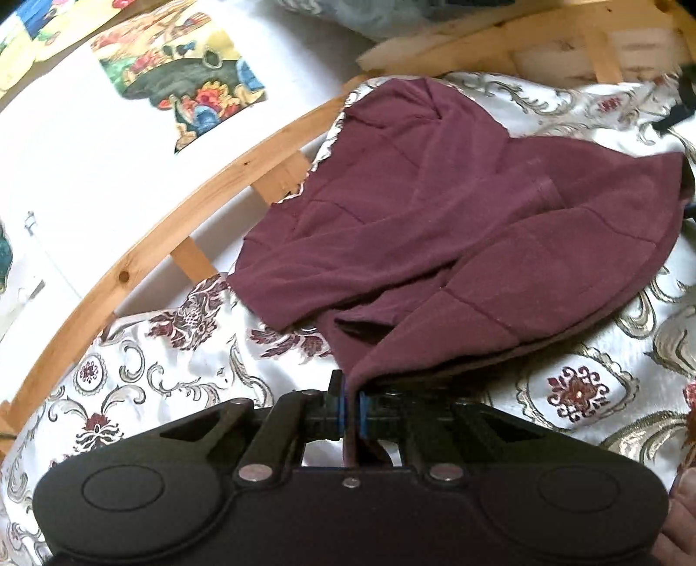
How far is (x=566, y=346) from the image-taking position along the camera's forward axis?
171 mm

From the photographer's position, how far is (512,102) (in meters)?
0.407

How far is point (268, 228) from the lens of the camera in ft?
1.626

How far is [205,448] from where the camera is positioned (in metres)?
0.067

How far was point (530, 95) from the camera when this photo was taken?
37.5 centimetres

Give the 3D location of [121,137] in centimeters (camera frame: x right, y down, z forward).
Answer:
(-43.0, -30.3, 44.0)

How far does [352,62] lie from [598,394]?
847 millimetres

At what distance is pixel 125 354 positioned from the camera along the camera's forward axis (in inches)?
15.47

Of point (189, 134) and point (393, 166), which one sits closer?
point (393, 166)

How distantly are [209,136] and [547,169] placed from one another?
577 mm

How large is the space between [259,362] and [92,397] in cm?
27.3

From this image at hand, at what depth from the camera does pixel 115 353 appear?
0.388 m

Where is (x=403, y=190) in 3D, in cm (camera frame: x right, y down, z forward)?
(6.4, -13.4, 38.1)

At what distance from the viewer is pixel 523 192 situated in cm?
26.5

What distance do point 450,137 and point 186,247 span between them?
17.43 inches

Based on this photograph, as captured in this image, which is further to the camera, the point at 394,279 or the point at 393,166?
the point at 393,166

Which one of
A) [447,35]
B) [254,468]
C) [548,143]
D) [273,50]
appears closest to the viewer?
[254,468]

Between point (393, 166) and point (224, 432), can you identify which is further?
point (393, 166)

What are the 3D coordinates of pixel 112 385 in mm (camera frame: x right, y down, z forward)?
(-332, 119, 353)

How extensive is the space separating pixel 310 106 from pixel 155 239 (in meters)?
0.444

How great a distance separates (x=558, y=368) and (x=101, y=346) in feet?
1.848

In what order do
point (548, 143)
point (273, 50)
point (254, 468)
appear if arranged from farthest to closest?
1. point (273, 50)
2. point (548, 143)
3. point (254, 468)

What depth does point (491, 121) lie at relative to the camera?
0.366m
